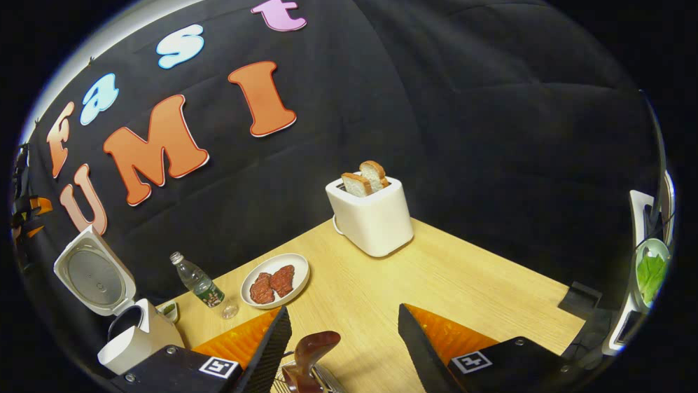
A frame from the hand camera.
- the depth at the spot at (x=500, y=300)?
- It's about 26.0 cm away.
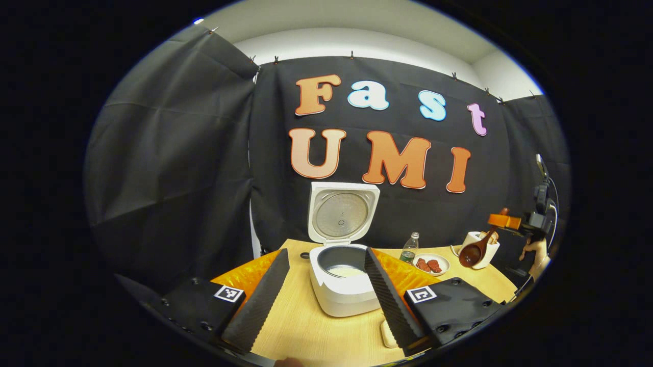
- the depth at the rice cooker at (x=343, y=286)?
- It's about 30.4 cm away.
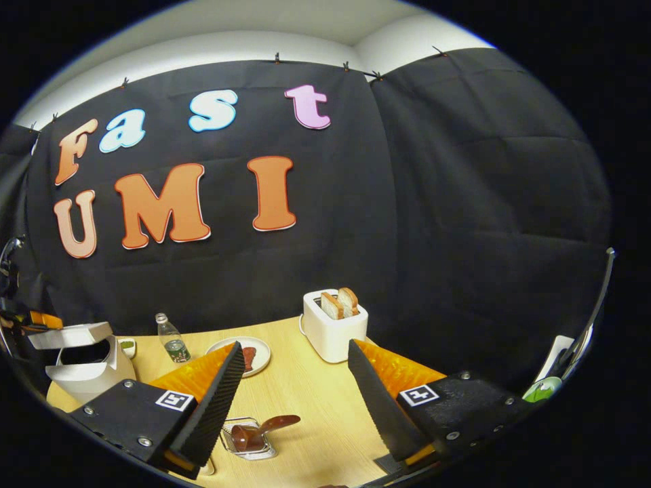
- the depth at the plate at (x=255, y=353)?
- It's about 54.0 cm away.
